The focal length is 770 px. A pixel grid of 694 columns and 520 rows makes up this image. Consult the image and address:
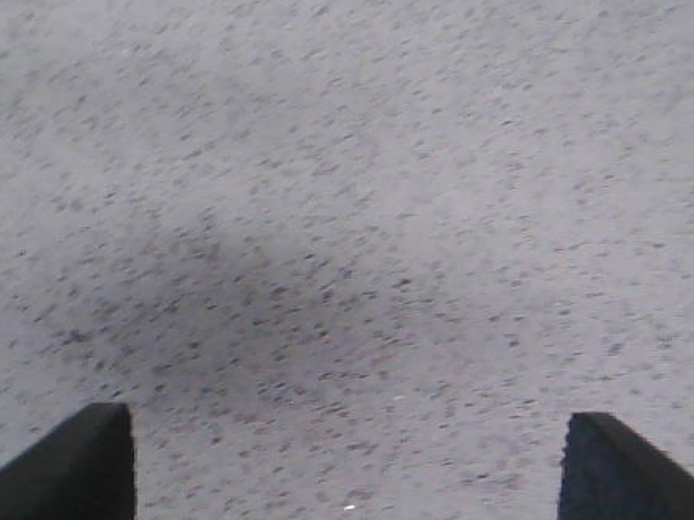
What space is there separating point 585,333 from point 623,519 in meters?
0.201

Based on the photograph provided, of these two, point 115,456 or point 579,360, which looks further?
point 579,360

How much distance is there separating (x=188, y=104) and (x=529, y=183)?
0.453 feet

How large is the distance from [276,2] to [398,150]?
0.083 m

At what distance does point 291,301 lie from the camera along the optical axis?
0.284m

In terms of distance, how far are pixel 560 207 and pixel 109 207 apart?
0.568 feet

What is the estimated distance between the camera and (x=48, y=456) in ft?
0.307

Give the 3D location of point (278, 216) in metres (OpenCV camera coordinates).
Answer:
(-0.026, -0.016, 0.295)

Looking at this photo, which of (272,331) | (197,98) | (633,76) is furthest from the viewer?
(633,76)

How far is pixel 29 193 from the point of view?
0.290 m

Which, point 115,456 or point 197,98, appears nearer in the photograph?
point 115,456

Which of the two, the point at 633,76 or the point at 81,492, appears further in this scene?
the point at 633,76

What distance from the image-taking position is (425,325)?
0.934 feet

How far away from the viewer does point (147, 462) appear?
261mm

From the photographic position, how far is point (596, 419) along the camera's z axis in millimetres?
110

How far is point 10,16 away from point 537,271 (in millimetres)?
231

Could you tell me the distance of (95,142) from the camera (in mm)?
299

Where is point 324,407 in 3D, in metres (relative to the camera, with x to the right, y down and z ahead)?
(-0.008, 0.052, 0.271)

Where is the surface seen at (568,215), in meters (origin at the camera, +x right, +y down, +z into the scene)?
(0.087, -0.018, 0.305)

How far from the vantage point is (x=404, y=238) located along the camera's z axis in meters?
0.296

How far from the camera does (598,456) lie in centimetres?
10.3

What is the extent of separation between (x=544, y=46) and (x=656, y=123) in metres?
0.056

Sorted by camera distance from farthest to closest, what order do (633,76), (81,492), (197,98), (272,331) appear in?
(633,76), (197,98), (272,331), (81,492)
